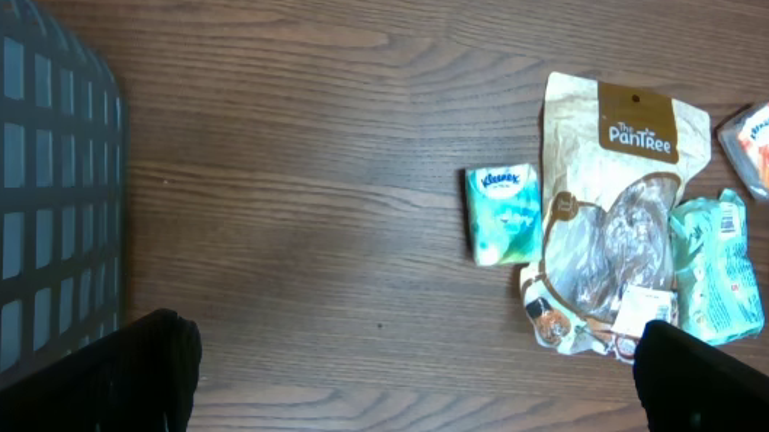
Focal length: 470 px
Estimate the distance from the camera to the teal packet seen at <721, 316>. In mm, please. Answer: 386 mm
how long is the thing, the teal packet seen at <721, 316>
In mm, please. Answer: 118 mm
